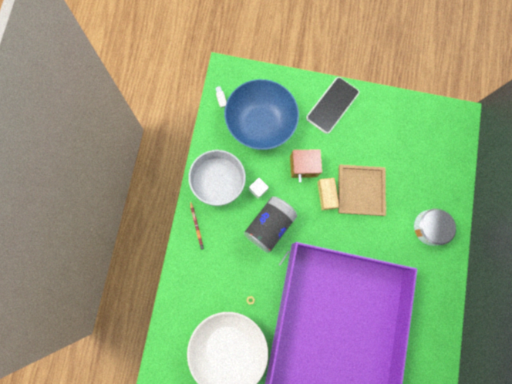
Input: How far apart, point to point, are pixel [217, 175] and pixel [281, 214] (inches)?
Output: 7.4 inches
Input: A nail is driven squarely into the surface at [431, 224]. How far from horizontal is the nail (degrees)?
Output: 90°
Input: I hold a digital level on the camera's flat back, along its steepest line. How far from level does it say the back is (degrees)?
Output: 13°
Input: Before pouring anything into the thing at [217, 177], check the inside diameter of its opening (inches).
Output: 4.8 inches
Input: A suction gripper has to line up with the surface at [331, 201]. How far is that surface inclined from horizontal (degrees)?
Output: 0°
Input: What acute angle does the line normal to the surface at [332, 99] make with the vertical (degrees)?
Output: 0°
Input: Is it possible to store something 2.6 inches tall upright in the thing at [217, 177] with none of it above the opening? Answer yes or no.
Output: no
